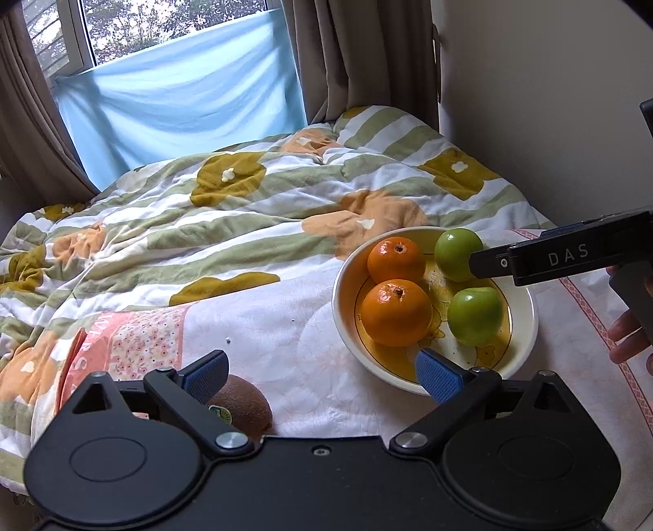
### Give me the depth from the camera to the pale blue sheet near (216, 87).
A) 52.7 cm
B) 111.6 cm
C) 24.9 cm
B

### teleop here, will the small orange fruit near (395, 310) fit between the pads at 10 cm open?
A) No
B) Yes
B

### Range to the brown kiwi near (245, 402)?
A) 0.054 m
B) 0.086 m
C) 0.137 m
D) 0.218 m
D

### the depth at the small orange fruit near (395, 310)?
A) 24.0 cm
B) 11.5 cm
A

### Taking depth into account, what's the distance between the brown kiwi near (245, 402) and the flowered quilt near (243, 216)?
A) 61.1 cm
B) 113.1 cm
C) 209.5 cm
A

